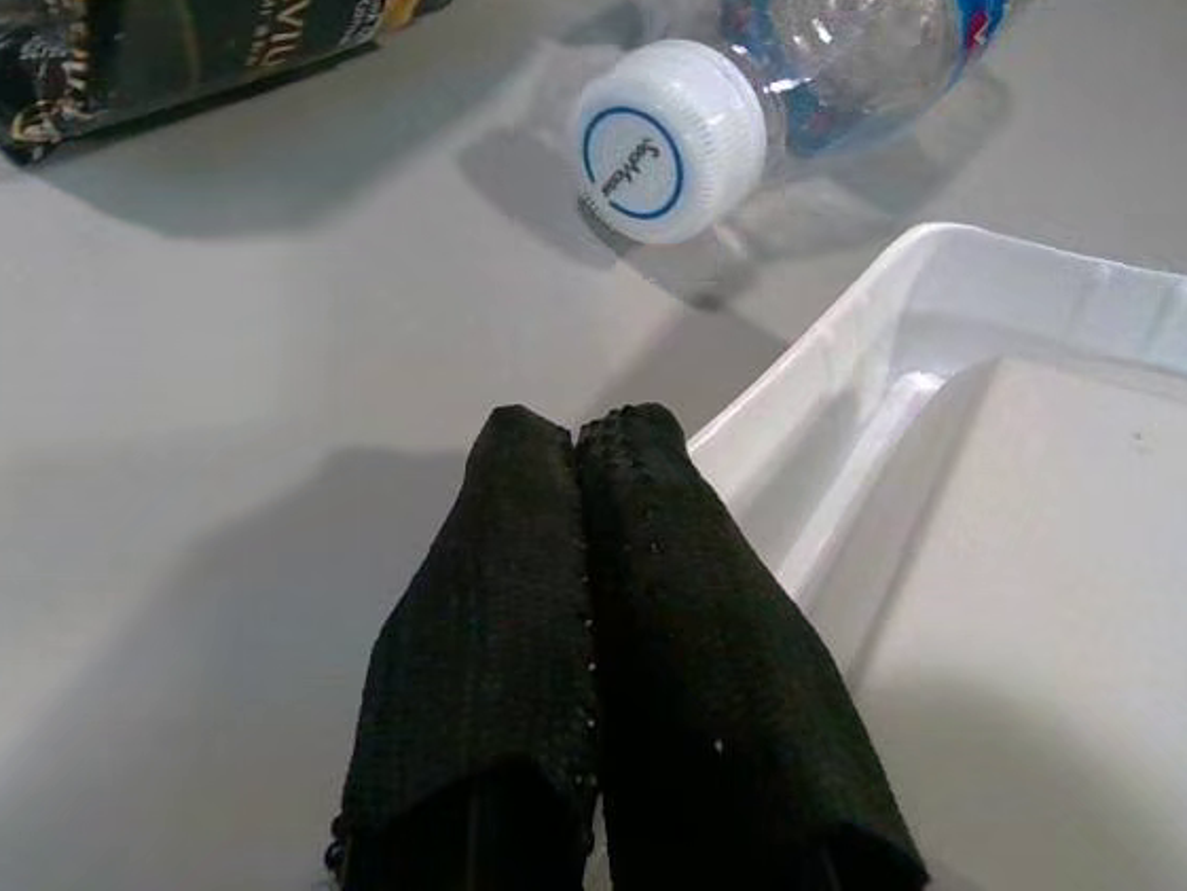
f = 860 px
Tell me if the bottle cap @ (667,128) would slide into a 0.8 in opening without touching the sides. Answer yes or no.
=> No.
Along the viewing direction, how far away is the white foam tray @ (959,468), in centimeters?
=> Approximately 14.1 cm.
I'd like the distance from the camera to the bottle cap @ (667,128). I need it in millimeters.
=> Approximately 147 mm.
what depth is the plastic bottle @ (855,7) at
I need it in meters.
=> Approximately 0.160 m.
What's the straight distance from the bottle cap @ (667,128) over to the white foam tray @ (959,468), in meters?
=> Straight line: 0.075 m.
